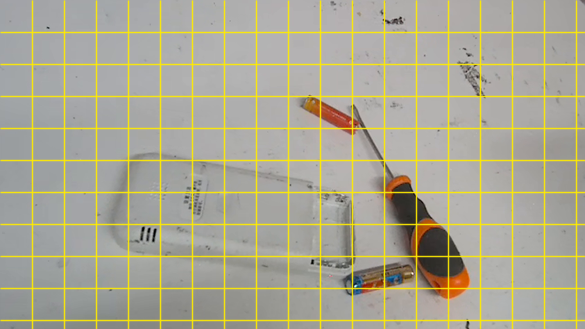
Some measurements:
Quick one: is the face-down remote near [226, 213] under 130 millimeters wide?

yes

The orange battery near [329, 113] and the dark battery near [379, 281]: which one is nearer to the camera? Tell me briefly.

Should be the dark battery.

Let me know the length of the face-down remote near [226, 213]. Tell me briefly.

136 millimeters, roughly.

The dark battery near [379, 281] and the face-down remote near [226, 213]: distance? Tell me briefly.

About 94 millimeters apart.

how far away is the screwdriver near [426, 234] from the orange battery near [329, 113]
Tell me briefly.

Approximately 111 millimeters.

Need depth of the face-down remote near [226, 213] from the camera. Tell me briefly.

258 millimeters, roughly.

